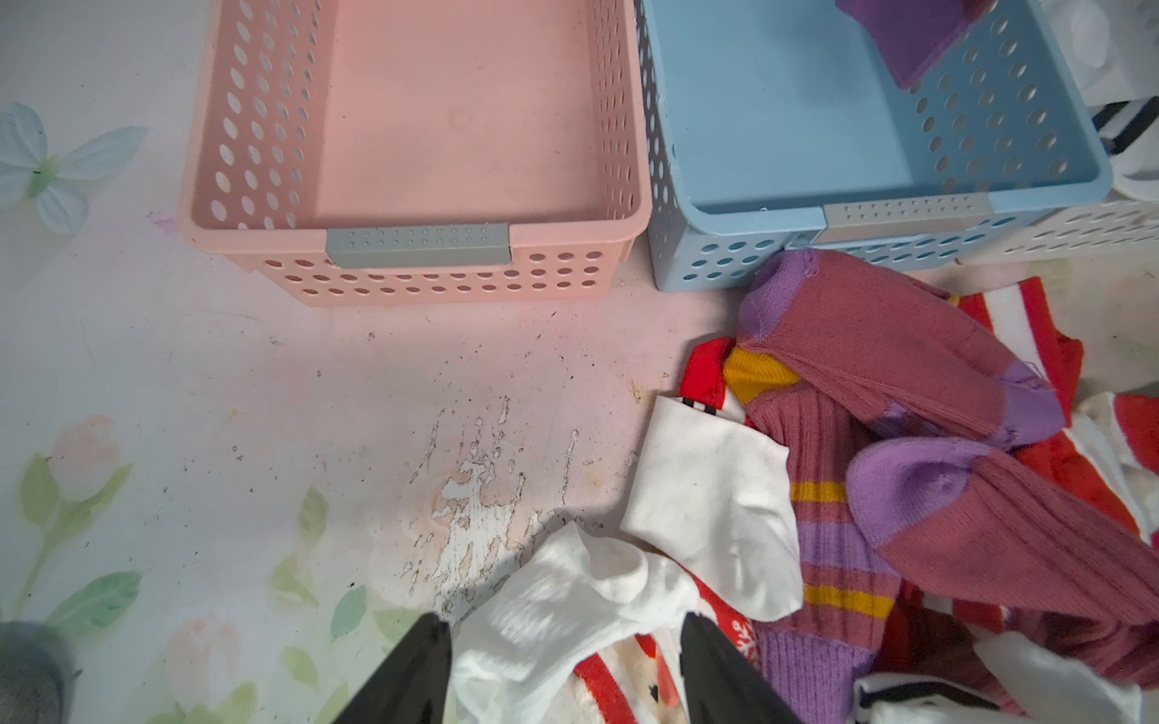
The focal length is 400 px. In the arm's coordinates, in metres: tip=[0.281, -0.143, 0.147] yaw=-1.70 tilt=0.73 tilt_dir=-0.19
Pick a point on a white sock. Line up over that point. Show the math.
White sock: at (565, 602)
Going straight down, the gripper lands at: (554, 554)
Gap right in the picture: about 0.005 m
Gap up in the picture: about -0.020 m
Picture right, in the arm's axes = (cos(yaw), sin(yaw)) = (cos(-1.70), sin(-1.70)) = (-0.129, -0.992)
Picture up, in the arm's axes = (-sin(yaw), cos(yaw)) = (0.992, -0.129)
Move = gap right * picture right + gap up * picture up = 0.005 * (-0.129, -0.992) + (-0.020) * (0.992, -0.129) = (-0.020, -0.002) m
Goal = tip + move = (0.281, -0.143) + (-0.020, -0.002) = (0.261, -0.145) m
Distance to move = sqrt((-0.020)^2 + (-0.002)^2) = 0.02010 m
Already lined up (within 0.02 m)? 0.02010 >= 0.02, so no
